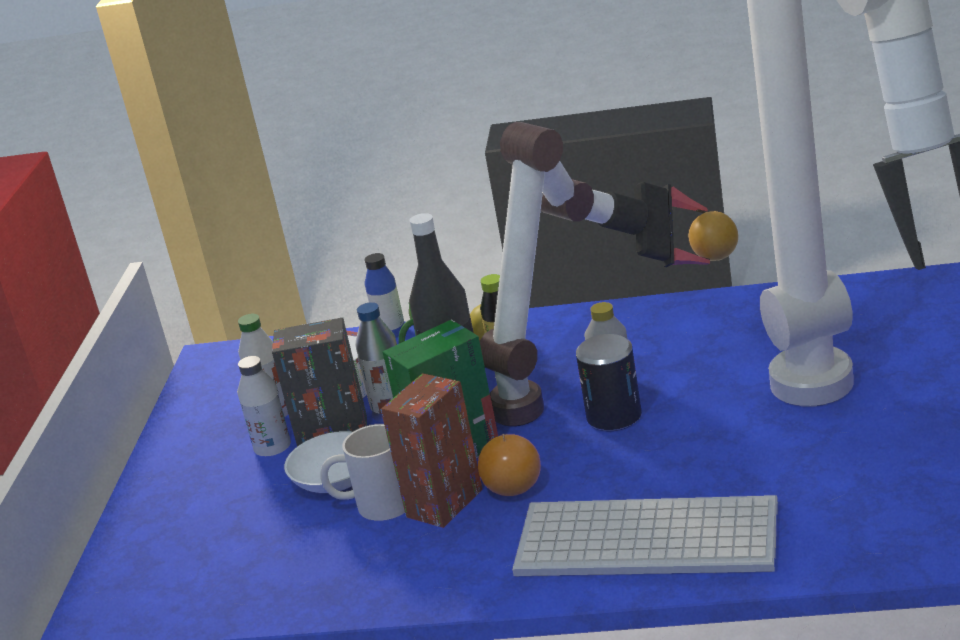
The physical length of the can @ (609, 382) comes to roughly 0.13 m.
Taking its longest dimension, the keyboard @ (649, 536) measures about 0.30 m.
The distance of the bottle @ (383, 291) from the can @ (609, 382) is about 0.47 m.
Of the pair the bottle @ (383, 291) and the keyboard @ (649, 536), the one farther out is the bottle.
